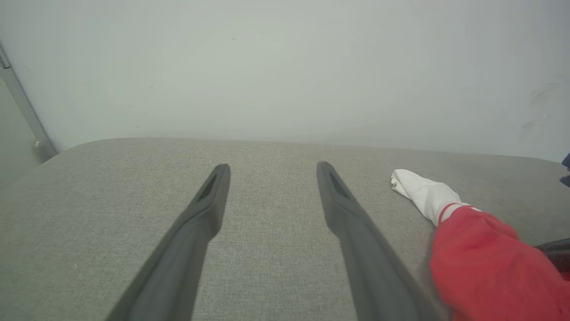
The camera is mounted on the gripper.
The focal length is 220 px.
Q1. how far the garment located at (x=486, y=267) from the point at (x=111, y=108)
A1. around 751 millimetres

Q2. what depth is the point at (x=320, y=110) at
A2. around 570 millimetres

Q3. Is it the case that the point at (x=447, y=249) is closer to the camera than the garment located at (x=486, y=267)?
A3. nope

Q4. The point at (x=309, y=96) is how far from the camera?
A4. around 548 millimetres

